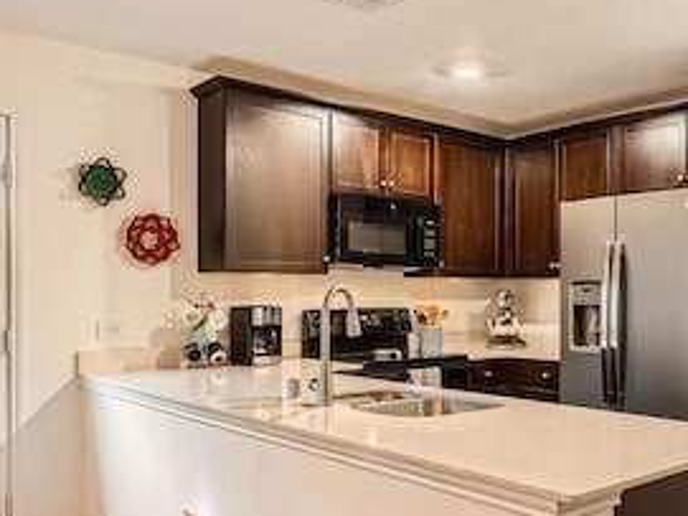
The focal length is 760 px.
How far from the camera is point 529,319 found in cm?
515

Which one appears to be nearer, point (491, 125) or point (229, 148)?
point (229, 148)

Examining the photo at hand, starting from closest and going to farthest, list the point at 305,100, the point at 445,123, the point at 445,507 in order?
the point at 445,507
the point at 305,100
the point at 445,123

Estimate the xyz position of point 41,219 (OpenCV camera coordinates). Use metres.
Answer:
(-1.31, -0.16, 3.74)

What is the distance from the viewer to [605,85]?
4030 millimetres

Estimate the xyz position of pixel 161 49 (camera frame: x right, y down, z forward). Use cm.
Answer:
(-81, -96, 383)

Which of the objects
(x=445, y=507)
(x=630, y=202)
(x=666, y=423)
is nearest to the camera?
(x=445, y=507)

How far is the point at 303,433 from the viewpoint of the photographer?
6.75ft

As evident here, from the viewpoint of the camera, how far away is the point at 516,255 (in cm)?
490

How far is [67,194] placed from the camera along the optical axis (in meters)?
3.80

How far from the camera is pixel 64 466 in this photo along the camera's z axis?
3.77 metres

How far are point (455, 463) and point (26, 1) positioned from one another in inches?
105

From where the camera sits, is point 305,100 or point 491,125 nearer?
point 305,100

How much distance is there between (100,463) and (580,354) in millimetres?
2299

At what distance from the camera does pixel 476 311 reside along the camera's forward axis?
5266 millimetres

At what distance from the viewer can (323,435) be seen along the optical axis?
6.48 feet

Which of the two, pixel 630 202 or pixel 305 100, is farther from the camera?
pixel 305 100

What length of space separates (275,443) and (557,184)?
9.81 feet

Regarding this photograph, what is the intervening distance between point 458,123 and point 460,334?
142 centimetres

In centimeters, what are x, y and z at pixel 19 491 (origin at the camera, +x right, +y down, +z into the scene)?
(-141, 105, 365)

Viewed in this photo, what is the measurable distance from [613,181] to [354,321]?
7.29 feet

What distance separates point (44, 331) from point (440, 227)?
2.21 m

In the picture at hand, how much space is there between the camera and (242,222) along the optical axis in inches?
155
